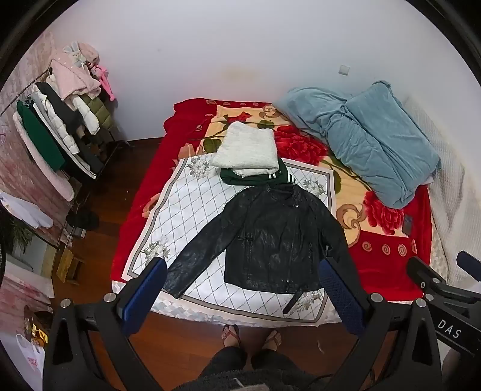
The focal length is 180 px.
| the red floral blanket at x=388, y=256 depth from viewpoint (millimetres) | 788 |
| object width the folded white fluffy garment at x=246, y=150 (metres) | 0.329 |
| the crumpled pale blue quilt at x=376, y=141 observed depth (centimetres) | 96.9 |
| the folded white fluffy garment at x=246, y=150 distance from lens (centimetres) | 99.7 |
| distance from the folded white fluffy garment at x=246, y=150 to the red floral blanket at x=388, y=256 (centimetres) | 105.8 |
